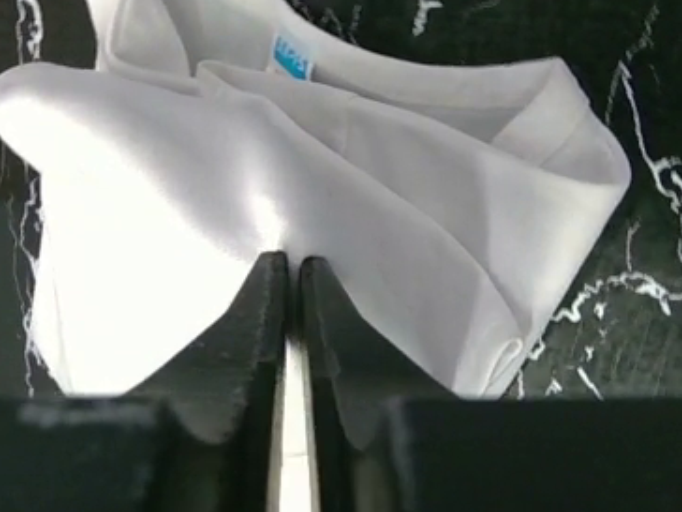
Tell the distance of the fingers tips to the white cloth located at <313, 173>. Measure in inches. 0.9
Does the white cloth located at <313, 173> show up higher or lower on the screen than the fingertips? higher
